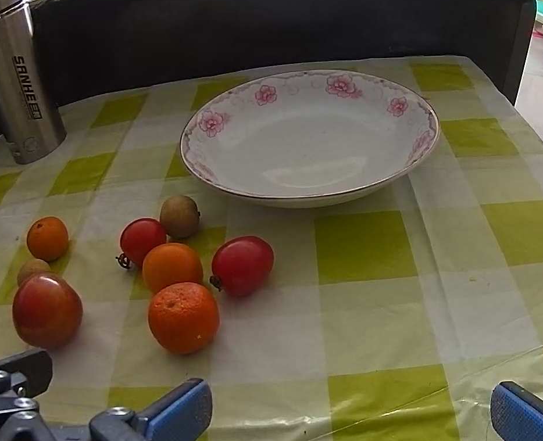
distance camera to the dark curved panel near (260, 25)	43.1 cm.
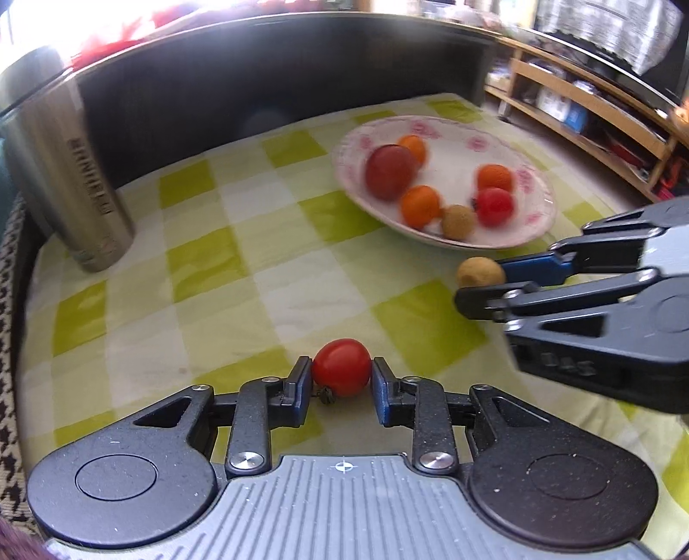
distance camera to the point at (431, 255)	22.4 cm.
